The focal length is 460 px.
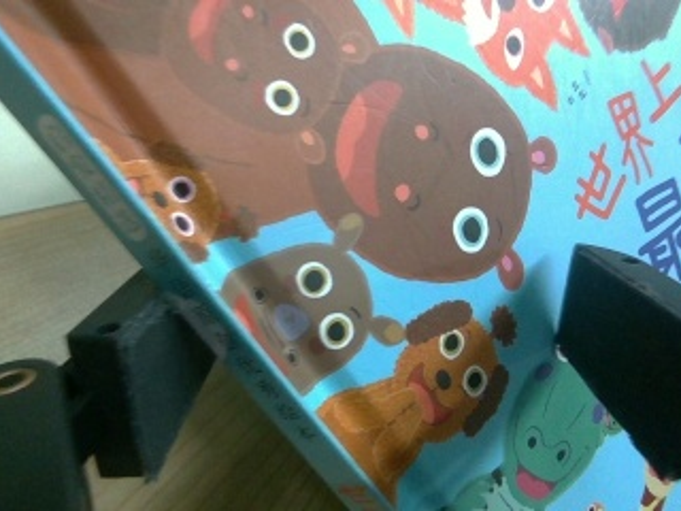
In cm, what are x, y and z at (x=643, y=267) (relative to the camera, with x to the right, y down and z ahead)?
(5.5, 0.2, 8.2)

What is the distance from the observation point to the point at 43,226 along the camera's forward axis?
0.171 m

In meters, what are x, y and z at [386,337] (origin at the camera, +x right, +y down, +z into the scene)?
(0.010, 0.017, 0.097)

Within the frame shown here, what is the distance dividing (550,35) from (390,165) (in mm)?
57

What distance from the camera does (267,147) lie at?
0.087 meters

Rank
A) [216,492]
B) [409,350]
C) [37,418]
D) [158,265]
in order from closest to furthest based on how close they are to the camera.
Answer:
1. [37,418]
2. [158,265]
3. [409,350]
4. [216,492]

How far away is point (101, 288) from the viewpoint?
165 millimetres

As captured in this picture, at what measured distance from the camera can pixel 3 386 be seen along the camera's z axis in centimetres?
6.1

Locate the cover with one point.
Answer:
(450,169)

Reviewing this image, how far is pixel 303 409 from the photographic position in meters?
0.088

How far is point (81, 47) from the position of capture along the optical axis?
7.5 cm

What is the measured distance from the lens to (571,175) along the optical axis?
0.117 metres

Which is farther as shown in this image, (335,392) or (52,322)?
(52,322)

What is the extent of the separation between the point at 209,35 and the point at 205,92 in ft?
0.034

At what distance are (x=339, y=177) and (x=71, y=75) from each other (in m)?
0.048

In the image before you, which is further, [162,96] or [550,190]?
[550,190]

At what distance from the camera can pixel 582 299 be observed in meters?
0.090
